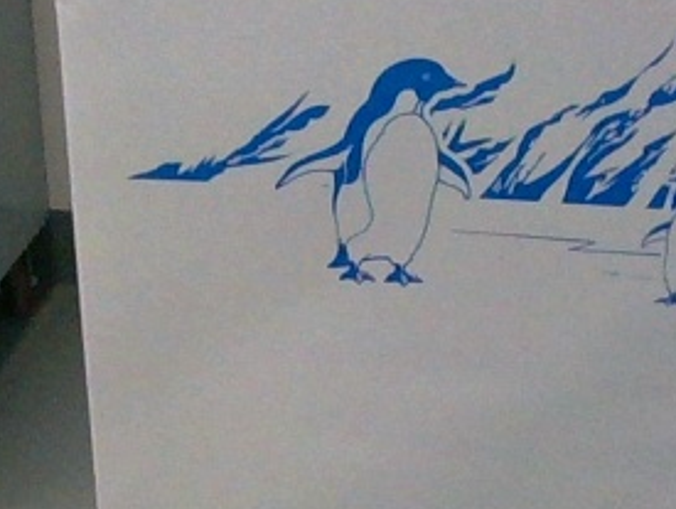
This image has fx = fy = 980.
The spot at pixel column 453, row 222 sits 21.3 inches from the camera.
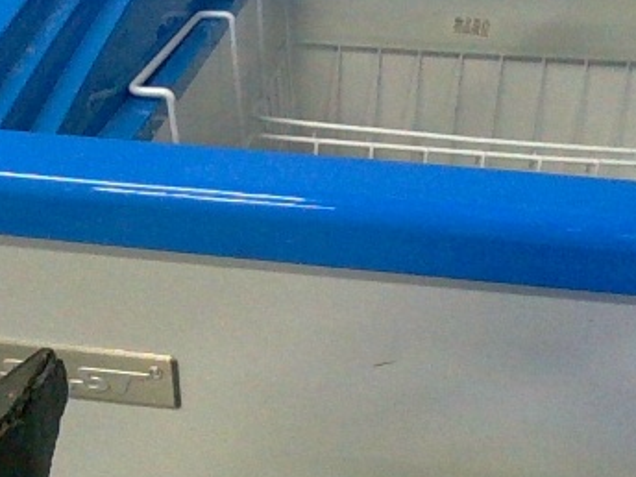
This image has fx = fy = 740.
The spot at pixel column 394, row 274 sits 9.0 inches from the camera.
